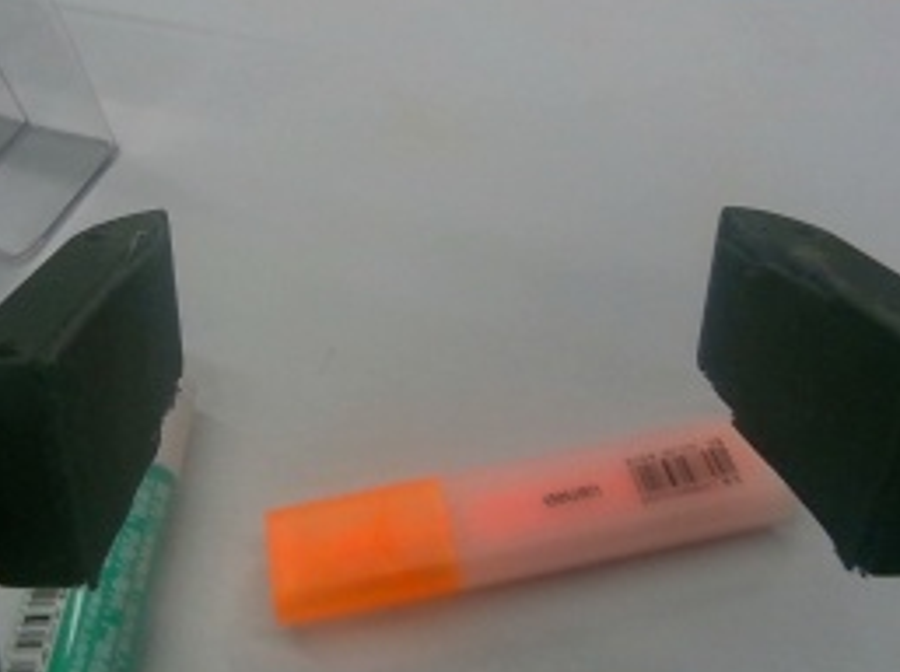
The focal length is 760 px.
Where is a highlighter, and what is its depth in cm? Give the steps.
Location: (411, 540)
Edges: (514, 464), (537, 570)
Apparent size = sqrt((537 - 514)^2 + (570 - 464)^2) = 108 px
Real size ≈ 2.2 cm
Depth = focal length * real size / apparent size = 760 * 2.2 / 108 = 15.5 cm
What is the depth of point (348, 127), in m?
0.270
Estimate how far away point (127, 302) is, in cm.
8.3
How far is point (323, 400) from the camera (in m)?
0.201
